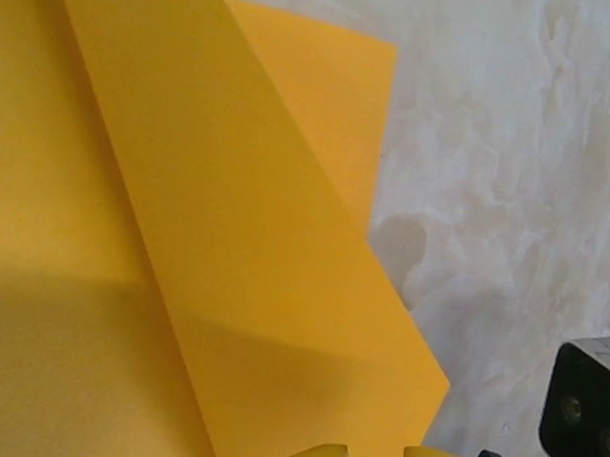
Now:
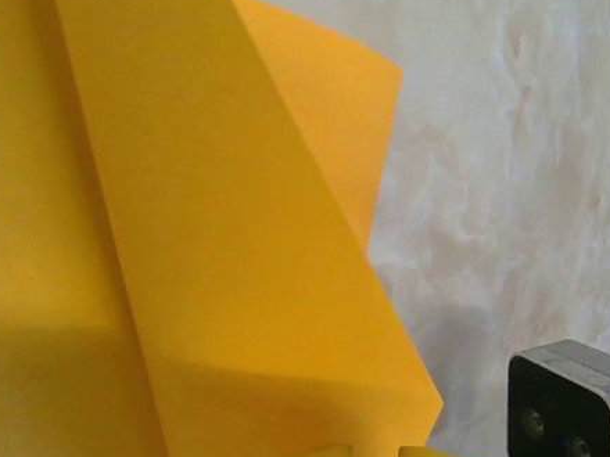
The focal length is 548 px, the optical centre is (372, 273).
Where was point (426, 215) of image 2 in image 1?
[460, 175]
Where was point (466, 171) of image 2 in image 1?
[499, 139]
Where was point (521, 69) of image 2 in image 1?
[556, 50]
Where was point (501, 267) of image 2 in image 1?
[524, 237]
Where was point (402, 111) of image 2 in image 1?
[446, 76]
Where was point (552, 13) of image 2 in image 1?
out of view
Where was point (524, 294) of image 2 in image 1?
[545, 267]
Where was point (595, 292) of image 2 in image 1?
out of view
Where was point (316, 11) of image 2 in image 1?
out of view
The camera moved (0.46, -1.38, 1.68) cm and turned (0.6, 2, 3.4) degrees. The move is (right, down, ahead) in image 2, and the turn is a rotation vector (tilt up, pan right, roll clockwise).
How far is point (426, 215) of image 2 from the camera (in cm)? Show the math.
Match in image 1: (460, 175)
Lens distortion: small
Without the rotation = (460, 175) rotated by (-0.6, -2, -3.4) degrees = (435, 177)
Shift in y = 177 − 215 = -38 px
Pixels from centre = 177 − 273 = -96 px
Depth = (focal length × move down − pixels from centre × move ahead) ÷ shift = (548 × (-1.38) − (-96) × 1.68) ÷ (-38) = (-756.24 − (-161.28)) ÷ (-38) = -594.96 ÷ (-38) = 15.7 cm
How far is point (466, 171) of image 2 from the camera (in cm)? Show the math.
Match in image 1: (499, 139)
Lens distortion: small
Without the rotation = (499, 139) rotated by (-0.6, -2, -3.4) degrees = (471, 139)
Shift in y = 139 − 171 = -32 px
Pixels from centre = 139 − 273 = -134 px
Depth = (focal length × move down − pixels from centre × move ahead) ÷ shift = (548 × (-1.38) − (-134) × 1.68) ÷ (-32) = (-756.24 − (-225.12)) ÷ (-32) = -531.12 ÷ (-32) = 16.6 cm
